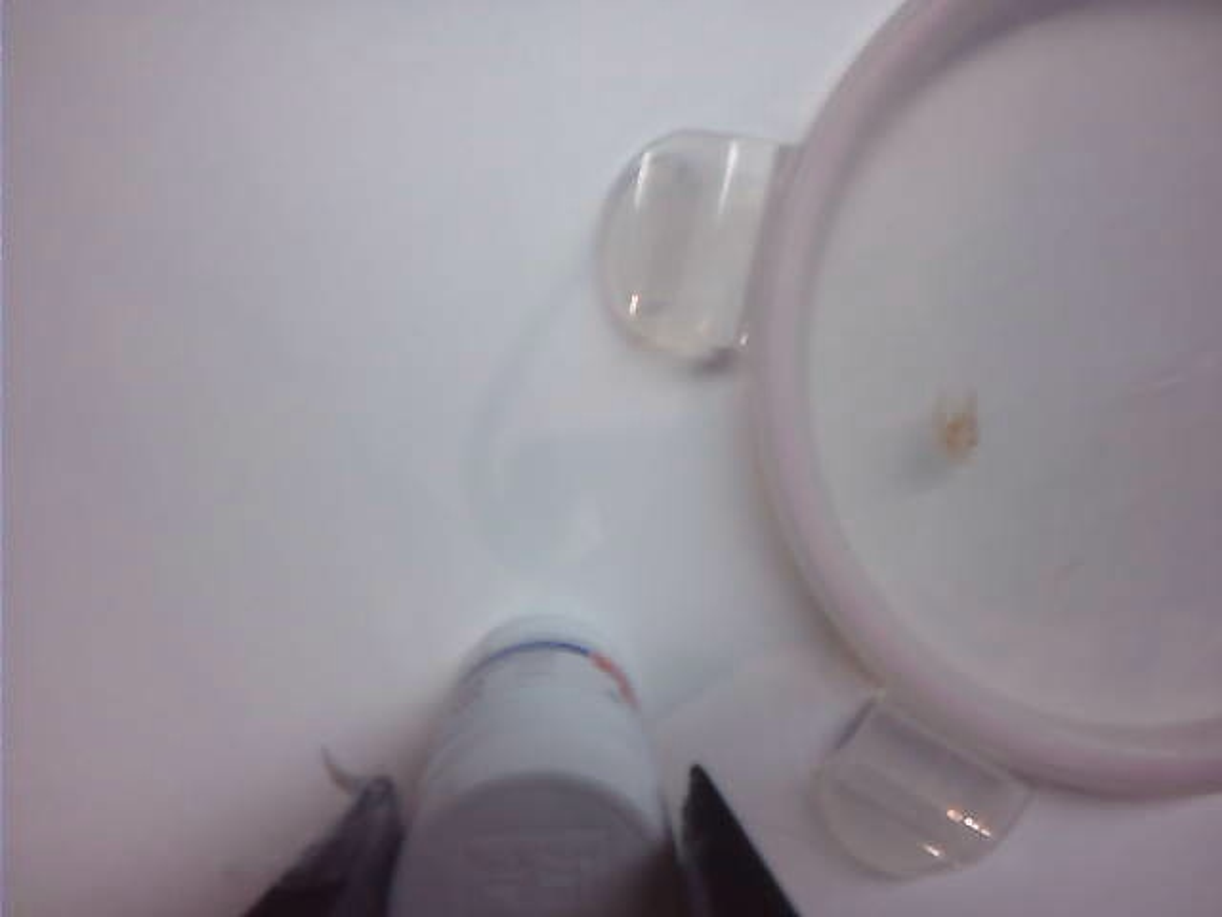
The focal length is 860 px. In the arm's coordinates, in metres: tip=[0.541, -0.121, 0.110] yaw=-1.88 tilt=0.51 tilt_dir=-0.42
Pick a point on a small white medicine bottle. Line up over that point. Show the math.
Small white medicine bottle: at (547, 767)
Spot straight below the gripper: (542, 808)
Error right in the image ≈ 0.001 m
Error up in the image ≈ 0.003 m
Image right, in the arm's axes = (cos(yaw), sin(yaw)) = (cos(-1.88), sin(-1.88)) = (-0.304, -0.953)
Image up, in the arm's axes = (-sin(yaw), cos(yaw)) = (0.953, -0.304)
Move = error right × image right + error up × image up = 0.001 × (-0.304, -0.953) + 0.003 × (0.953, -0.304) = (0.003, -0.002) m
Goal = tip + move = (0.541, -0.121) + (0.003, -0.002) = (0.544, -0.123) m
Length of the move = √(0.003² + (-0.002)²) = 0.004 m
Already lined up (within 0.02 m)? 0.004 < 0.02, so yes
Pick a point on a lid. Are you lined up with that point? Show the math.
Lid: at (995, 383)
Spot straight below the gripper: (542, 808)
Error right in the image ≈ 0.078 m
Error up in the image ≈ 0.053 m
Image right, in the arm's axes = (cos(yaw), sin(yaw)) = (cos(-1.88), sin(-1.88)) = (-0.304, -0.953)
Image up, in the arm's axes = (-sin(yaw), cos(yaw)) = (0.953, -0.304)
Move = error right × image right + error up × image up = 0.078 × (-0.304, -0.953) + 0.053 × (0.953, -0.304) = (0.027, -0.090) m
Goal = tip + move = (0.541, -0.121) + (0.027, -0.090) = (0.568, -0.211) m
Length of the move = √(0.027² + (-0.090)²) = 0.094 m
Lined up (within 0.02 m)? 0.094 ≥ 0.02, so no
